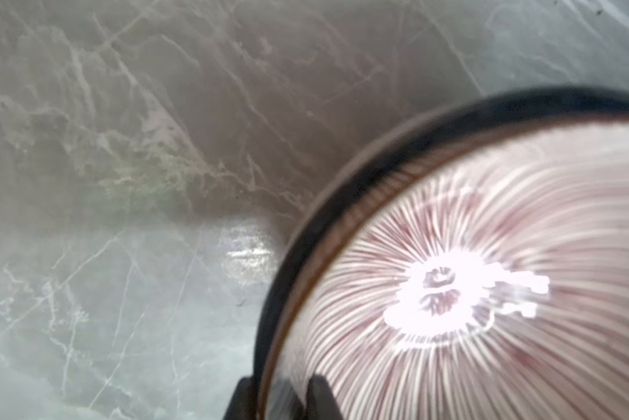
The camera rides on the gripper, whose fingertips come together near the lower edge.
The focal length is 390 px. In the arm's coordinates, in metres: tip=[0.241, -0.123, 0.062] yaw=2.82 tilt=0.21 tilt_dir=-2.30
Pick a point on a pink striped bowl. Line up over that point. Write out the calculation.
Pink striped bowl: at (553, 317)
Where the gripper would land: (280, 400)
Offset right in the picture ≈ 0.085 m
Offset up in the picture ≈ 0.003 m
Picture right, in the arm's axes = (cos(yaw), sin(yaw)) = (cos(2.82), sin(2.82)) = (-0.949, 0.316)
Picture up, in the arm's axes = (-sin(yaw), cos(yaw)) = (-0.316, -0.949)
Move = offset right × picture right + offset up × picture up = 0.085 × (-0.949, 0.316) + 0.003 × (-0.316, -0.949) = (-0.082, 0.024) m
New position = tip + move = (0.241, -0.123) + (-0.082, 0.024) = (0.159, -0.099) m
Length of the move = √((-0.082)² + 0.024²) = 0.085 m
Lined up before the move (within 0.02 m)? 0.085 ≥ 0.02, so no
